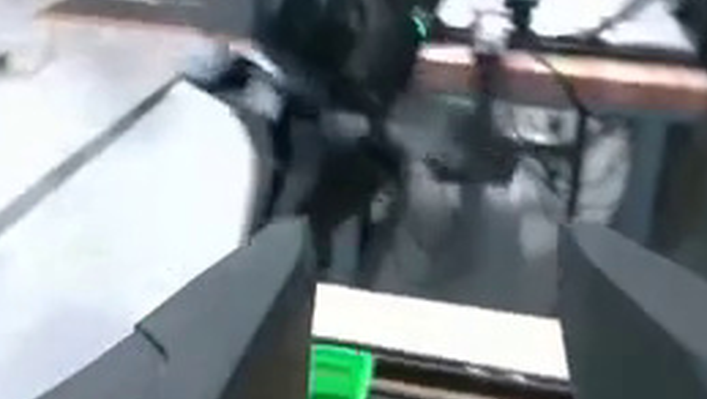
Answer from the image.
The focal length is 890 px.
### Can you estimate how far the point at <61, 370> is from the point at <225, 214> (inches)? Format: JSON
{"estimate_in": 34.8}

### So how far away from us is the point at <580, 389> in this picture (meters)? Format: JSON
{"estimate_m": 0.100}

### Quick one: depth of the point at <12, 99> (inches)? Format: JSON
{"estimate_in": 147.3}

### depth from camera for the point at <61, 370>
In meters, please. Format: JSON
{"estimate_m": 2.148}

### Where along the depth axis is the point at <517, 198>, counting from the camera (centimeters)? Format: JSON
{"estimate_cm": 299.3}

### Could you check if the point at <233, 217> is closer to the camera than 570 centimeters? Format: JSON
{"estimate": true}

